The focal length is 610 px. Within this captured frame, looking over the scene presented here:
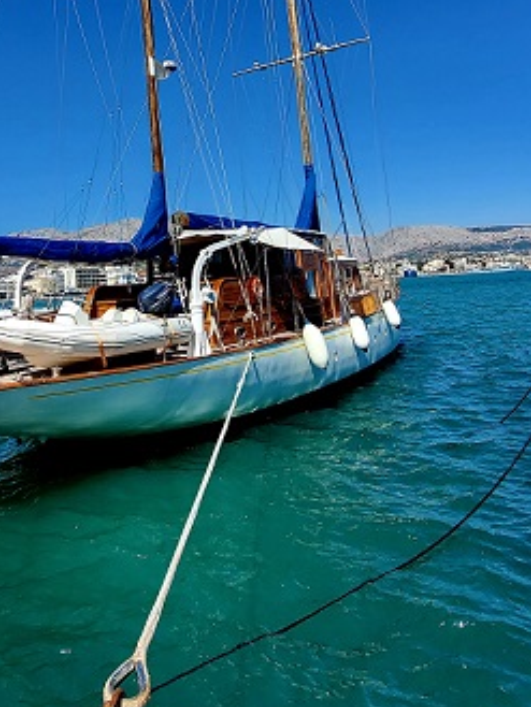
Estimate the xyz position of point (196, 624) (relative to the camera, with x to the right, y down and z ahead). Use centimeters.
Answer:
(-69, 237, 620)

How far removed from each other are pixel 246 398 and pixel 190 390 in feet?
6.04

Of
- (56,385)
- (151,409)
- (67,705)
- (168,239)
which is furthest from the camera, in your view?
(168,239)

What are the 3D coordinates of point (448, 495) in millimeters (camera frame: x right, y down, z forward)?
(2349, 1752, 9238)

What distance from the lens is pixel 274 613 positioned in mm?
6365

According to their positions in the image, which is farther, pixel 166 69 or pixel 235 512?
pixel 166 69

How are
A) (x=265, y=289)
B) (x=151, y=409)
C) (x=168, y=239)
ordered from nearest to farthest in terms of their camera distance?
(x=151, y=409), (x=168, y=239), (x=265, y=289)

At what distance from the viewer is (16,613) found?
21.0 feet

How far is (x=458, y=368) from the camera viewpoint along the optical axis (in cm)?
1982

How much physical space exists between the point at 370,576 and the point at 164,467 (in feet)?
14.5

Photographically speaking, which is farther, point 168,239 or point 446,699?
point 168,239

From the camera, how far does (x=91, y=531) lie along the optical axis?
8.23 m

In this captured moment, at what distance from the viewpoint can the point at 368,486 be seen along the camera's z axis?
970 cm

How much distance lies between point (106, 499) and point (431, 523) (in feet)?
14.3

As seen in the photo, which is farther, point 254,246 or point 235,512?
point 254,246

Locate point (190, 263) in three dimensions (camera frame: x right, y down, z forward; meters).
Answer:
(-1.76, -2.10, 13.77)

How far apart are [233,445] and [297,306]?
442cm

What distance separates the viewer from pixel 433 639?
19.5ft

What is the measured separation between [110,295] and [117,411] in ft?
13.3

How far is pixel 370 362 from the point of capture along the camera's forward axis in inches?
724

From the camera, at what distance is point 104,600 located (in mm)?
6616

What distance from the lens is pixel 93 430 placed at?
9678mm

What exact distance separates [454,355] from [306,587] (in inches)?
674
